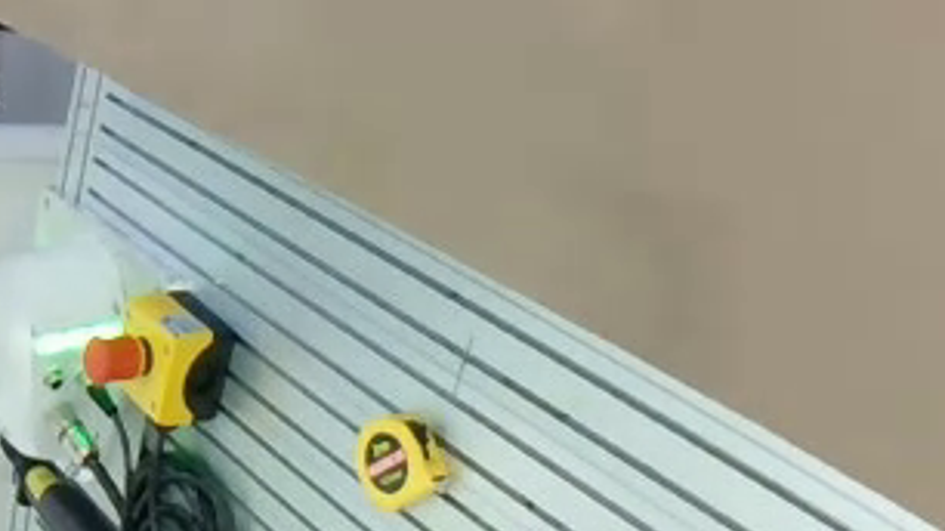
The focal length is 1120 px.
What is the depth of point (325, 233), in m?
0.771
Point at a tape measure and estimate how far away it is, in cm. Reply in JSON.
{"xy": [403, 461], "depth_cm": 70.1}
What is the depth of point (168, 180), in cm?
90.9
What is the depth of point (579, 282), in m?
0.451
